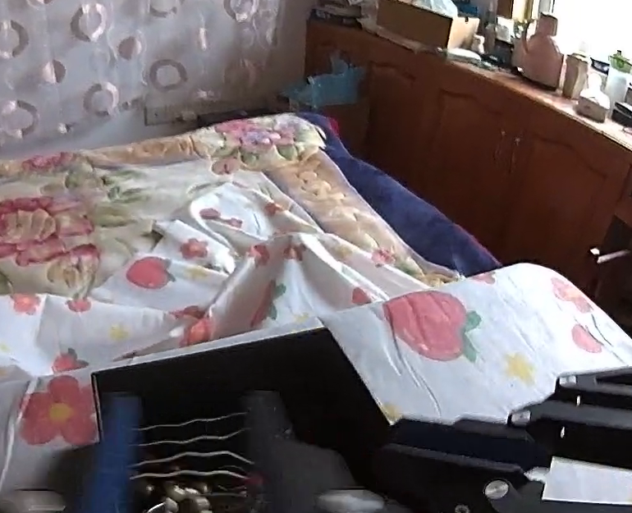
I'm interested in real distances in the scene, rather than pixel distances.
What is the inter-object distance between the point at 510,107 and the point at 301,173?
0.72 metres

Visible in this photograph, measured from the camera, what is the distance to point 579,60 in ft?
4.54

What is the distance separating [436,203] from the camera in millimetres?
1744

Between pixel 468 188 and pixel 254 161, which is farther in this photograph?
pixel 468 188

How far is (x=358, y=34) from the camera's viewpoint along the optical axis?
187.0 centimetres

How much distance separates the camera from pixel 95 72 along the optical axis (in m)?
1.71

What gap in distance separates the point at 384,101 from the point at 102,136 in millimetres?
1119

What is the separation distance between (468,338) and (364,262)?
0.46 m

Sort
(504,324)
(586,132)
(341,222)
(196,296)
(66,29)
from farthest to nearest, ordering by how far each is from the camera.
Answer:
(66,29)
(586,132)
(341,222)
(196,296)
(504,324)

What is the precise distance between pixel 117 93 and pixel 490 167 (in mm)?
1395

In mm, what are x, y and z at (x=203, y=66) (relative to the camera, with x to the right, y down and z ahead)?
(-428, -777, 1922)

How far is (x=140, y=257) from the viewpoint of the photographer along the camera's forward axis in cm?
83.5

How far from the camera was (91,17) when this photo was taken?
1591 millimetres

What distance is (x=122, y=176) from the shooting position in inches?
42.93

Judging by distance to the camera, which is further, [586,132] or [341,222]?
[586,132]

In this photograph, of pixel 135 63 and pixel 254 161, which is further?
pixel 135 63

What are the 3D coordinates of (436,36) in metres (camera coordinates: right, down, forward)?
(0.450, -0.750, 1.610)

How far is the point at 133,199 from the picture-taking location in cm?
100.4

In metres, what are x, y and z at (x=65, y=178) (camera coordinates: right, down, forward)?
(-0.570, -0.188, 1.053)

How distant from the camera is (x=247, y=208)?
103.0 cm

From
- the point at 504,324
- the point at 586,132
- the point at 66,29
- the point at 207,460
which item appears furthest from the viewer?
the point at 66,29

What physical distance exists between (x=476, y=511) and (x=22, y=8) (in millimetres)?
1923

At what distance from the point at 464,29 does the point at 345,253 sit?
121.3 cm
